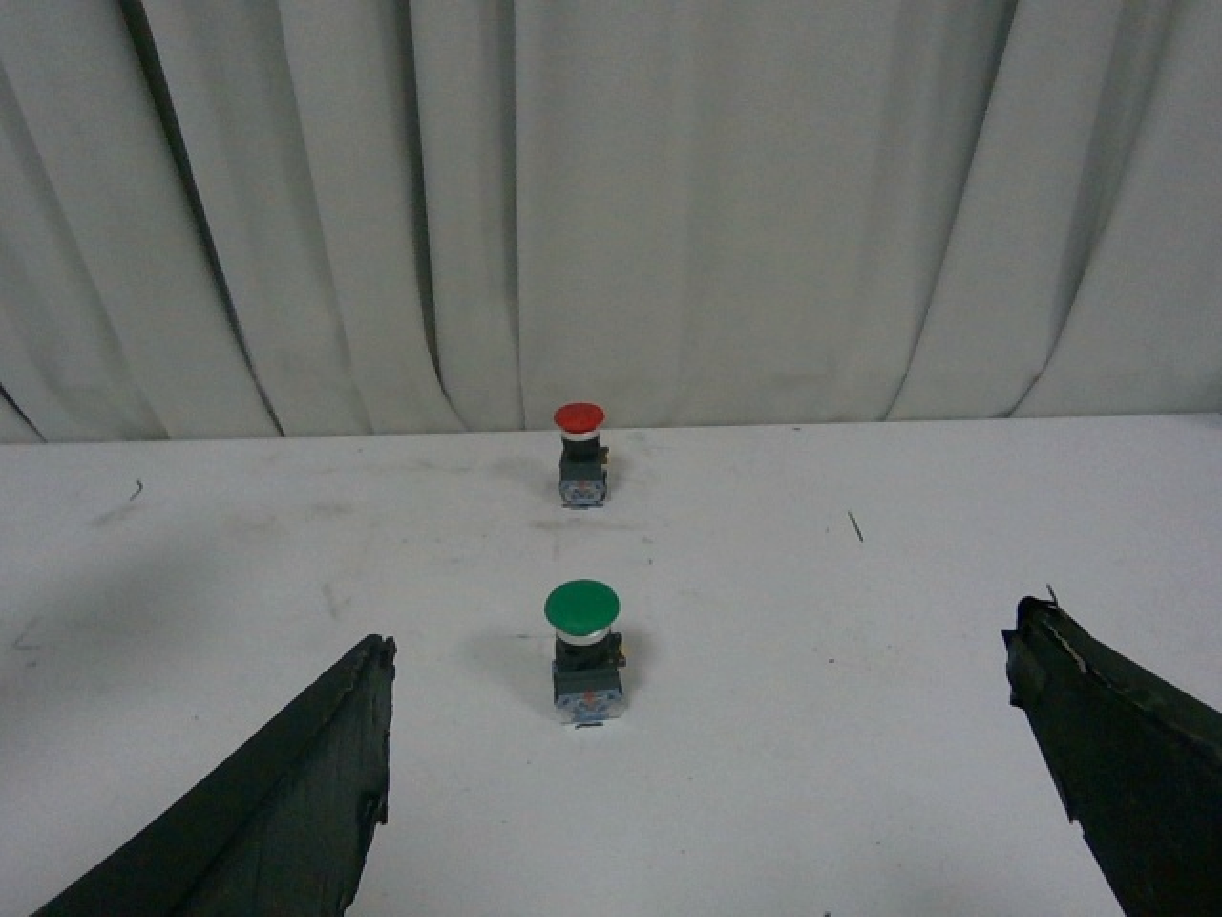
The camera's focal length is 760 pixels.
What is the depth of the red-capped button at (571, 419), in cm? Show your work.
Real size ≈ 3.7 cm
Opposite edges: (554, 419), (604, 419)
Size in the image = 604 - 554 = 50 px
Distance = focal length · real size / size in the image = 760 · 3.7 / 50 = 56.2 cm
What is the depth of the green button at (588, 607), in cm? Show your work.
Real size ≈ 3.6 cm
Opposite edges: (545, 607), (617, 607)
Size in the image = 617 - 545 = 72 px
Distance = focal length · real size / size in the image = 760 · 3.6 / 72 = 38.0 cm
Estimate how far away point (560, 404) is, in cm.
68.5
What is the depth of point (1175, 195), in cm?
55.4
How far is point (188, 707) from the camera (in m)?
0.434
